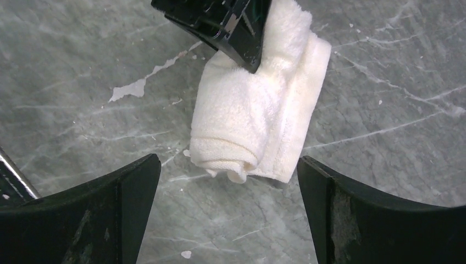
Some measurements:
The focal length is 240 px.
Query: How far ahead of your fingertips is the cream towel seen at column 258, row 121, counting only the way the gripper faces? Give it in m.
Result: 0.051 meters
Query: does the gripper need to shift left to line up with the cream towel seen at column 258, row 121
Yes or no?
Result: no
